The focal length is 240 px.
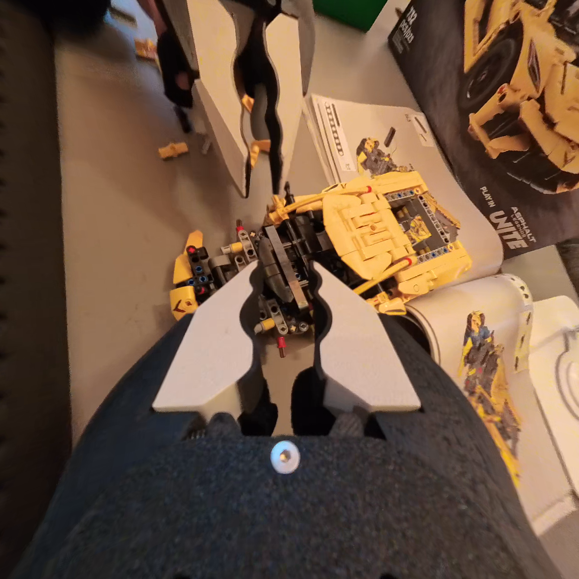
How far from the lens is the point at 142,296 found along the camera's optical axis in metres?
0.182

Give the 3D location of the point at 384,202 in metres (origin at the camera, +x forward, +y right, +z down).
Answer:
(0.189, 0.074, -0.068)

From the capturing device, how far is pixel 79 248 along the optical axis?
0.579 ft

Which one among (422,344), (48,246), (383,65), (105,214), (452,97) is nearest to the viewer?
(48,246)

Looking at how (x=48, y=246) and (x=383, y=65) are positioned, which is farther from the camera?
(x=383, y=65)

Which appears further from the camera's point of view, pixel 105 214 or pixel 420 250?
pixel 420 250

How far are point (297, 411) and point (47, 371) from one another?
0.547ft

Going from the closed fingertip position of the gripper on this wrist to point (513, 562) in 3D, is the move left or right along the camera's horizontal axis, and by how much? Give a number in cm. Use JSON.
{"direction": "right", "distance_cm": 3.6}

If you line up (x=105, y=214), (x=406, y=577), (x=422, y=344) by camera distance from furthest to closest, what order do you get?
(x=422, y=344) > (x=105, y=214) > (x=406, y=577)

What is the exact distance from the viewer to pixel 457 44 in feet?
1.014

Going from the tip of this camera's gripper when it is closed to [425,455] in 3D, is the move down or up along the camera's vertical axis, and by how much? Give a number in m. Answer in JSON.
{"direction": "down", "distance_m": 0.051}

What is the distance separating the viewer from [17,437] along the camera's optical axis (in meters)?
0.128

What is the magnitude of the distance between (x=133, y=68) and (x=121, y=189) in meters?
0.131

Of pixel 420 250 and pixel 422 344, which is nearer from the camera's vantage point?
pixel 422 344

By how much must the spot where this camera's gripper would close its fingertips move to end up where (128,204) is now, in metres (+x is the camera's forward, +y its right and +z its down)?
(0.043, -0.129, -0.053)

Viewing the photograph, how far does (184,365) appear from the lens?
0.241 ft

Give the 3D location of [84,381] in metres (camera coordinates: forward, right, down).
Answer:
(0.158, -0.133, 0.060)

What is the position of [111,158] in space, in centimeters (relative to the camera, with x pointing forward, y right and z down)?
(20.0, -14.7, -10.8)

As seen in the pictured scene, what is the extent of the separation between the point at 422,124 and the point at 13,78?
1.438 ft

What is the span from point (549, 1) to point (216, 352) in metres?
0.446

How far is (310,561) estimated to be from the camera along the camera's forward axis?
38 mm

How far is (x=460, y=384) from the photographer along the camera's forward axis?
22.5 centimetres

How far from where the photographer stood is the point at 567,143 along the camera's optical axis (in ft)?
0.834

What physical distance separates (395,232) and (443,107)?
0.297 metres

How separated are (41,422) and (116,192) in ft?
0.537

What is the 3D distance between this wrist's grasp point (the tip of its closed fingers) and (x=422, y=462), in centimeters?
11.8

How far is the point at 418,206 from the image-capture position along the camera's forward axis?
239mm
